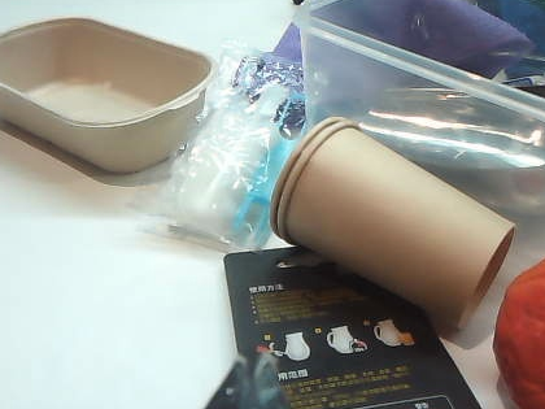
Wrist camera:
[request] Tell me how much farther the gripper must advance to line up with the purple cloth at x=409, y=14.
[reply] 14.0 inches
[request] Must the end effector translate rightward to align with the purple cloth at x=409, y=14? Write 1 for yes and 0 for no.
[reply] 1
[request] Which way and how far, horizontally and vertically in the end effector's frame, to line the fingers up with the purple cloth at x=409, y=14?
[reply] right 3.0 inches / down 1.6 inches
